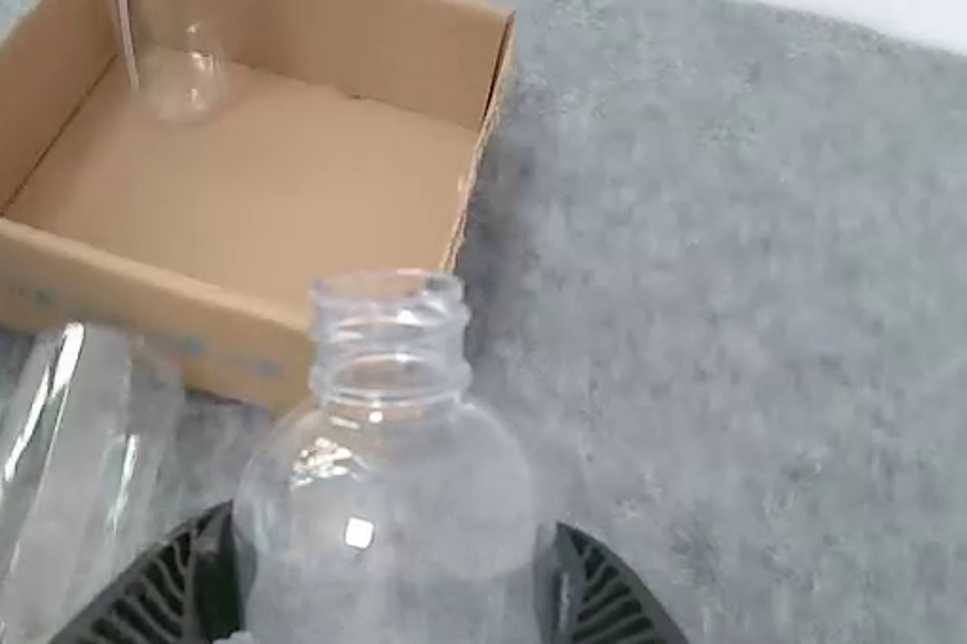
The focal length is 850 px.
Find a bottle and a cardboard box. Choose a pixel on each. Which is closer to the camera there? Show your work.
Bottle: pixel (394, 532), depth ≈ 11.4 cm
Cardboard box: pixel (48, 204), depth ≈ 31.5 cm
Compare the depths: 11.4 < 31.5
Closer: bottle
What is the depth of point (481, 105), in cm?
34.4
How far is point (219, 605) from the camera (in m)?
0.117
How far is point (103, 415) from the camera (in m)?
0.269
